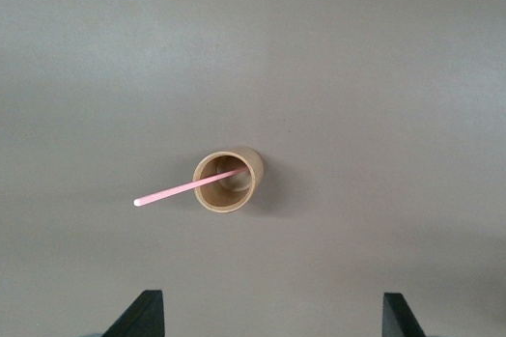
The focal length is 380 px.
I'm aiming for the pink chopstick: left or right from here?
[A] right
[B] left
B
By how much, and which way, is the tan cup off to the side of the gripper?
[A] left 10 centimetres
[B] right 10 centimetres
A
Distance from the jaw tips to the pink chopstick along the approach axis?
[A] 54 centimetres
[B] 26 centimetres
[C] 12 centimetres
B
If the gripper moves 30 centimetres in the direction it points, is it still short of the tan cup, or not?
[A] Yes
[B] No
A
